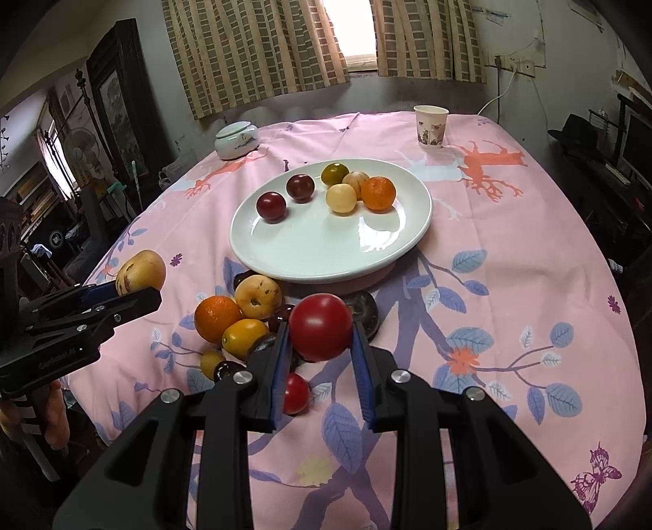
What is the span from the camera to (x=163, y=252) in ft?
1.21

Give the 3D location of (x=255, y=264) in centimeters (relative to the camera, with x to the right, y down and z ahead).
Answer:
(-6.9, -0.2, 25.0)

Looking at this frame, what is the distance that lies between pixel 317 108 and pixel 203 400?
4.356 ft

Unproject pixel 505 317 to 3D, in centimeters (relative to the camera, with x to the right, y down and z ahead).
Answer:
(16.3, 4.6, 17.8)

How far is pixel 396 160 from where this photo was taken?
1.378 feet

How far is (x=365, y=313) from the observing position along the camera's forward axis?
0.20 meters

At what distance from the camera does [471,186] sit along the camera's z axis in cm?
31.5

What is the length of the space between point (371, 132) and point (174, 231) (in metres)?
0.50

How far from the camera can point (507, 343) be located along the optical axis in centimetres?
16.1

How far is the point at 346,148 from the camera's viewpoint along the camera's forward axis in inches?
19.91

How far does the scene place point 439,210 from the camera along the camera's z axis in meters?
0.29

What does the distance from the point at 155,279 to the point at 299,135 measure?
60.4cm

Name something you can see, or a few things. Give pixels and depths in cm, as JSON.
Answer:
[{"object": "white plate", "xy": [326, 253], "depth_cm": 27.9}, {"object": "red tomato", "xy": [321, 332], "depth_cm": 10.4}]

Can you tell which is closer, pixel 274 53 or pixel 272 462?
pixel 272 462

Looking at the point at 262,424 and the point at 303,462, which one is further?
the point at 303,462

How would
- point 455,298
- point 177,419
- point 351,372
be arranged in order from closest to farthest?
point 177,419
point 351,372
point 455,298

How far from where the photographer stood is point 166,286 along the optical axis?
1.004 feet

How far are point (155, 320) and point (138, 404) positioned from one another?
0.12 metres
